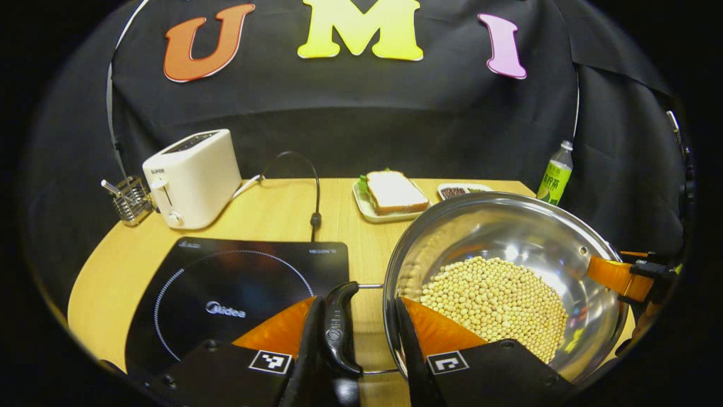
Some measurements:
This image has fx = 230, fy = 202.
- Is it pixel (295,156) or pixel (249,291) that's farther from the camera?
= pixel (295,156)
- Is it pixel (490,163) or pixel (441,288) that's farther from the camera?
= pixel (490,163)
- Is it pixel (464,121) or pixel (222,196) that's farther from the camera?
= pixel (464,121)
- Tell me if pixel (488,149) is nearer to the camera than 97 cm.
= yes
